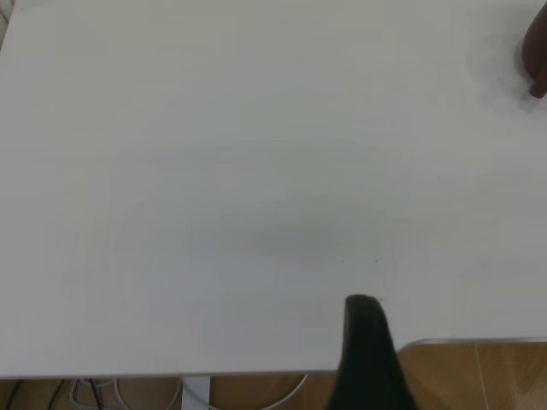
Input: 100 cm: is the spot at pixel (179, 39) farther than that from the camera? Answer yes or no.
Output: no
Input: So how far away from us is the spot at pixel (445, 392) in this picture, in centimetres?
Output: 113.7 cm
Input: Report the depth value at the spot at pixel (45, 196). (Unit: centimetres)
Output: 51.9 cm
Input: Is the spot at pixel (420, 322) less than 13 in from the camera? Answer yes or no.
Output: no
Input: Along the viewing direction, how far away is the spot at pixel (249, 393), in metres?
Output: 1.176 m
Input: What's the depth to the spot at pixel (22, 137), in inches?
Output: 21.6 in
